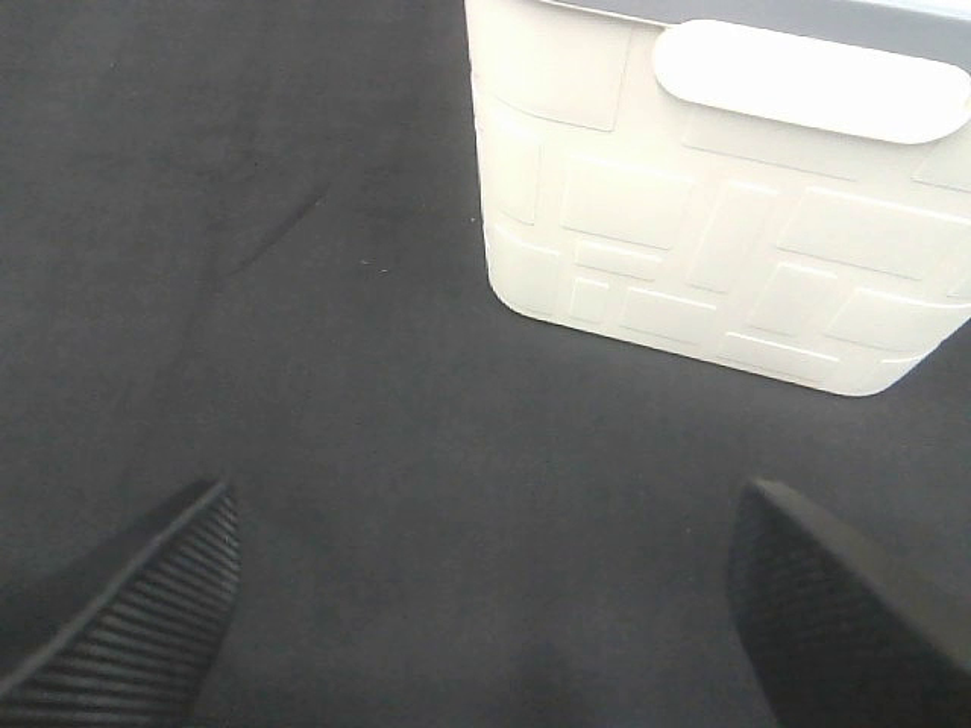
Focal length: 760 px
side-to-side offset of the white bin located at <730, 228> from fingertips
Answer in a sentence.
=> To line the gripper up with the white bin located at <730, 228>, it needs to move 97 mm to the right.
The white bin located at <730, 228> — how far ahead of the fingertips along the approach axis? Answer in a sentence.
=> Depth-wise, along the approach, the white bin located at <730, 228> lies in front of the fingers by 182 mm.
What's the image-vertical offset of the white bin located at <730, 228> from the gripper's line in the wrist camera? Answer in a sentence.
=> Looking through the wrist camera, the vertical separation between the gripper's forward line and the white bin located at <730, 228> is 8 mm up.
